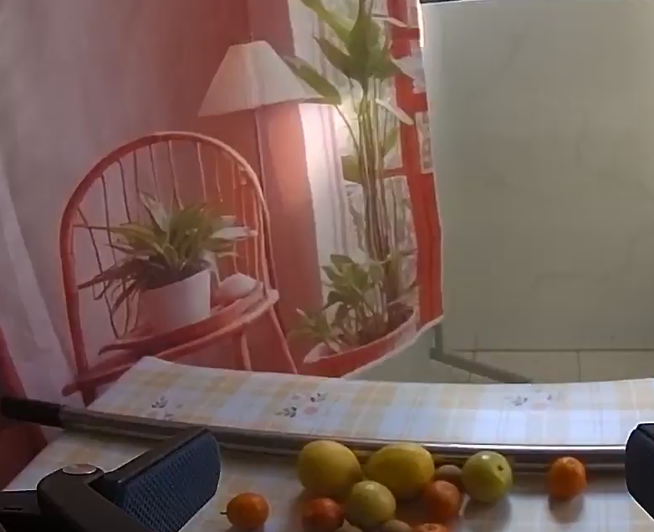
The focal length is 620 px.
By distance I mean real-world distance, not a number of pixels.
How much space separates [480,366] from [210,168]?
89.6cm

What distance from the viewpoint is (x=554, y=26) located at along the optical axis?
138.4 centimetres

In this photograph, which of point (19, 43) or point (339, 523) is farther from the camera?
point (19, 43)

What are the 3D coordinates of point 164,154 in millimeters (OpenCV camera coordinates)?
(-273, -183, 1003)

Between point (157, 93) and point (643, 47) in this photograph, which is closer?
point (157, 93)

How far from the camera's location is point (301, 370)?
1287 mm

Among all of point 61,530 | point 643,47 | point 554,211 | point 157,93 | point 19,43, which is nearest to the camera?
point 61,530

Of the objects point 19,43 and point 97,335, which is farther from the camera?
point 97,335

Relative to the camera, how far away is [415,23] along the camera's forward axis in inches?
52.78

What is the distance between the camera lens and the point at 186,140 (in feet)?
3.369

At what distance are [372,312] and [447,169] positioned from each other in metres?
0.453

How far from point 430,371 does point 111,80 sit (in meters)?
1.088

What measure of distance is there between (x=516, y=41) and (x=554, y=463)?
1.196m

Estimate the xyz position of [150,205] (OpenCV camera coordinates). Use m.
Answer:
(-0.293, -0.100, 1.004)

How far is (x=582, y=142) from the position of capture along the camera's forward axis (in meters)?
1.458

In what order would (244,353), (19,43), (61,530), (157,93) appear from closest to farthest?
(61,530) < (19,43) < (157,93) < (244,353)

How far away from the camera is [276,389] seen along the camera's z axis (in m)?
0.800

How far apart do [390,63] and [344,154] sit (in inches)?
9.32

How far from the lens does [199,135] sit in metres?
1.039

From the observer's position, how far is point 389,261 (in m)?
1.403

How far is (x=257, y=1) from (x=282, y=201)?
379mm

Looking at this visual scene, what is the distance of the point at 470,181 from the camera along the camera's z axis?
1.576m

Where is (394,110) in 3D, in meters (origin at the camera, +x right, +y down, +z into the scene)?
(0.143, -0.342, 1.344)
